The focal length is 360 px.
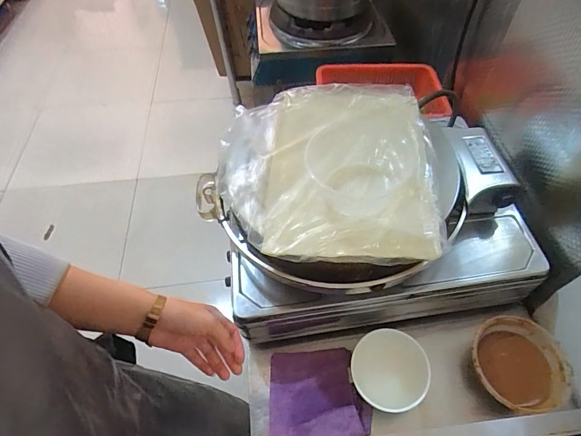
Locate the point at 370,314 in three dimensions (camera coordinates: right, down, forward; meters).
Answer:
(0.148, 0.178, 0.657)

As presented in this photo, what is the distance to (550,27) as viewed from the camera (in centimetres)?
73.7

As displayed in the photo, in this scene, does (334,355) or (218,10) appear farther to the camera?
(218,10)

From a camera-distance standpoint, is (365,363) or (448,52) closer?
(365,363)

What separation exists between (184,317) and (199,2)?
5.317ft

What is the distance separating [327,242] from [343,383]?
0.31 metres

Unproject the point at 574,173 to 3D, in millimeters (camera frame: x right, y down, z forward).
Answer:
(478, -75, 574)

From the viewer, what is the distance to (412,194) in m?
0.57

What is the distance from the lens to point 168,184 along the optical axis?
1.80m

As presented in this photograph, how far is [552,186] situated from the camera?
628mm

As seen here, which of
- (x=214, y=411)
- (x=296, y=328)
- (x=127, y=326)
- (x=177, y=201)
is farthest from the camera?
(x=177, y=201)

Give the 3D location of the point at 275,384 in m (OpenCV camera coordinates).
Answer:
(-0.026, 0.301, 0.664)

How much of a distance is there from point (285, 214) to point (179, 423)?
0.991 feet

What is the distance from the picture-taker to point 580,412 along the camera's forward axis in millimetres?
509

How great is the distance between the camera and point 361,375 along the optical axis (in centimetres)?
63.8

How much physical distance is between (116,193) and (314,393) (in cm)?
140.8

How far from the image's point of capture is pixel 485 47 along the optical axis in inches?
33.30

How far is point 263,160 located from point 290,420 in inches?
17.61

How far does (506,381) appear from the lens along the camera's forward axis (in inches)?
23.72

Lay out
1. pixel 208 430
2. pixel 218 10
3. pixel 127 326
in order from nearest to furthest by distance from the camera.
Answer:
1. pixel 127 326
2. pixel 208 430
3. pixel 218 10

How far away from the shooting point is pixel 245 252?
0.61 meters

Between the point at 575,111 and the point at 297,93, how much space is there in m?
0.47
